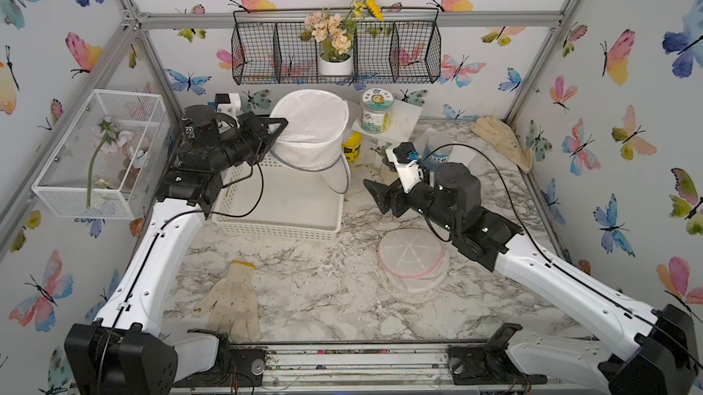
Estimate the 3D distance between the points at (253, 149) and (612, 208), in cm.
84.4
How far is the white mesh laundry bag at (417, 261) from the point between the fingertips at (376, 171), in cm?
27.4
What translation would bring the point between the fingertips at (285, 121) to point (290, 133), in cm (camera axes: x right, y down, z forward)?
1.1, 2.6, -1.0
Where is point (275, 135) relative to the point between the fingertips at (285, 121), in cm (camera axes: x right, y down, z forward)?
-1.4, 3.1, -4.6
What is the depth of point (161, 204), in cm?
50.4
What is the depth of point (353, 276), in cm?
88.5
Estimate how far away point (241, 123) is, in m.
0.636
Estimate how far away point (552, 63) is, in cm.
104.3
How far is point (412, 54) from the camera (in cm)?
101.9
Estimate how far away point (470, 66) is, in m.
1.117
